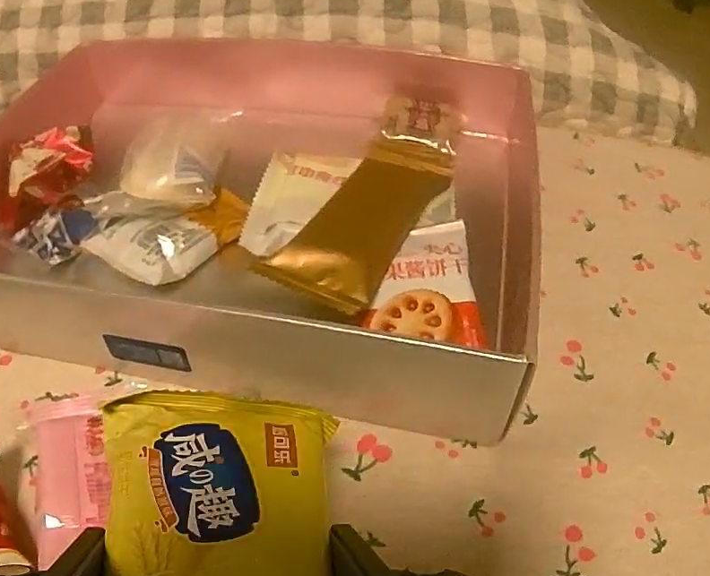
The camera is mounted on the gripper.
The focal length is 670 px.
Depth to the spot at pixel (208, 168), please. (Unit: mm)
290
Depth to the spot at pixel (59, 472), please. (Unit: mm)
182
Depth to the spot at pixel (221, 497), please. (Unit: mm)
132
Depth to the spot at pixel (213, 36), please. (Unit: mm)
374
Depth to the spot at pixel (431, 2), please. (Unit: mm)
370
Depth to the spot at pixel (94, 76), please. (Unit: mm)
377
